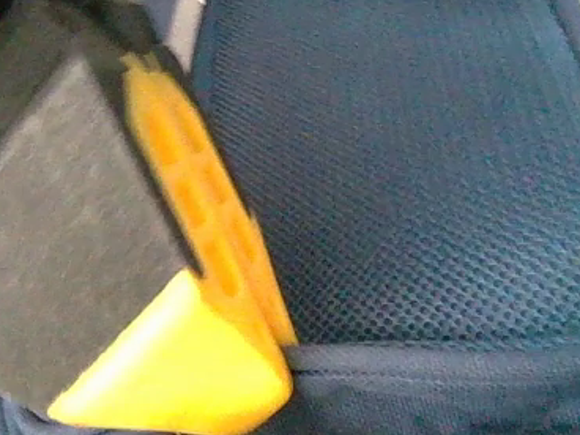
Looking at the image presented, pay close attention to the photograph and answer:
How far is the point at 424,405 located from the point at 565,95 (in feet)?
0.250

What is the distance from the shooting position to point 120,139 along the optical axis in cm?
8.1

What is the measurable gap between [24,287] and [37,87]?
29mm

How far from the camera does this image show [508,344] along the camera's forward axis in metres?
0.117

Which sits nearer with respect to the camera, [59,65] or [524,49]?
[59,65]

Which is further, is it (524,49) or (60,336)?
(524,49)

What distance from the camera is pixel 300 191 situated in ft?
0.515

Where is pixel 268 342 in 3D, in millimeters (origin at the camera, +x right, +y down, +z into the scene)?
(-4, 22, 107)

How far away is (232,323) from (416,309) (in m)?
0.049

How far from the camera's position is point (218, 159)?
4.92 inches

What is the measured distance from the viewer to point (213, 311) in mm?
89

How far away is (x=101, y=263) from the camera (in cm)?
8.5

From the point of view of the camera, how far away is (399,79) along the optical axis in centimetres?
16.5

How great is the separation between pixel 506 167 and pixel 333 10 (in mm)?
80

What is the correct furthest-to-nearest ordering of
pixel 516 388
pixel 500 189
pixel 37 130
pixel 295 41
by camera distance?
pixel 295 41 > pixel 500 189 > pixel 516 388 > pixel 37 130

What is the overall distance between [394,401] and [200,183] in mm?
53

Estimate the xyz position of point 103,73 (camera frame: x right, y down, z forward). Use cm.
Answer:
(-2.6, -2.0, 8.6)

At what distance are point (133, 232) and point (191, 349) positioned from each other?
2.0 cm

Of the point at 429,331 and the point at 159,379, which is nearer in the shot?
the point at 159,379

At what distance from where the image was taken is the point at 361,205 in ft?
0.483

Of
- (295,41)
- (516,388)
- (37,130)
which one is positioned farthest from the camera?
(295,41)

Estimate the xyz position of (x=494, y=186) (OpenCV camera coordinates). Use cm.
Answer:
(4.3, -0.6, 13.7)

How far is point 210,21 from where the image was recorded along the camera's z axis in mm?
212
